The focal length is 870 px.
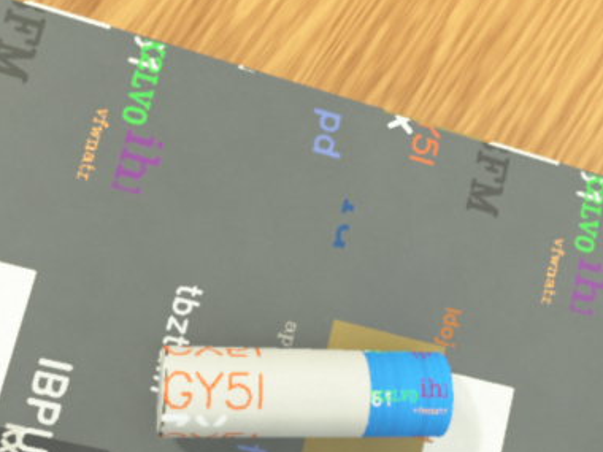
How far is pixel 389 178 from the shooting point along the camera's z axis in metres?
0.23

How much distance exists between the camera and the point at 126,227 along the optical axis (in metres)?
0.22

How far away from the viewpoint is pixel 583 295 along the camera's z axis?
24.4cm

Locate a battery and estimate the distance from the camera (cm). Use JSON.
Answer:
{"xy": [302, 394], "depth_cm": 20.5}

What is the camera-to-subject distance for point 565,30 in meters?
0.28

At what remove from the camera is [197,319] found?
22.2 cm

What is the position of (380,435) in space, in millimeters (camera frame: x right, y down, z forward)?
(19, 51, 215)

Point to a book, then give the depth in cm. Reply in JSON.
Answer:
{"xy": [286, 245], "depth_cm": 22.8}

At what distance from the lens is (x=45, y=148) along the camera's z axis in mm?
217

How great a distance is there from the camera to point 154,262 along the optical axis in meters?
0.22

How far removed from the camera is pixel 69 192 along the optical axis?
0.22 m

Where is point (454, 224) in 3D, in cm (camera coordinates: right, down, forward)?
(4.2, 0.0, 23.7)
